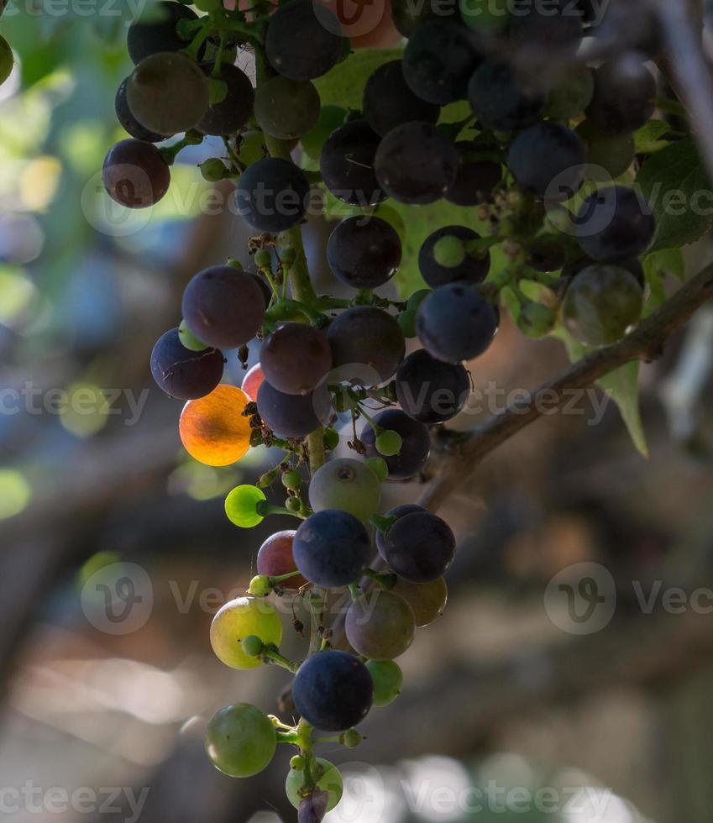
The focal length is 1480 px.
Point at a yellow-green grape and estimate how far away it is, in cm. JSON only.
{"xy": [240, 740], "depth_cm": 25.5}
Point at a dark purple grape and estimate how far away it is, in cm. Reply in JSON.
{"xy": [352, 164], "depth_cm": 25.8}
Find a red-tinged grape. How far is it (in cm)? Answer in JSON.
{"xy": [223, 306], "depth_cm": 24.4}
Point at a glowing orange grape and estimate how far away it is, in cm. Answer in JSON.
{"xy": [216, 427], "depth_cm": 27.2}
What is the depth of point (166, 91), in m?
0.25
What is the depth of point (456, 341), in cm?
23.0
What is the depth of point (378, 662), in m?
0.27
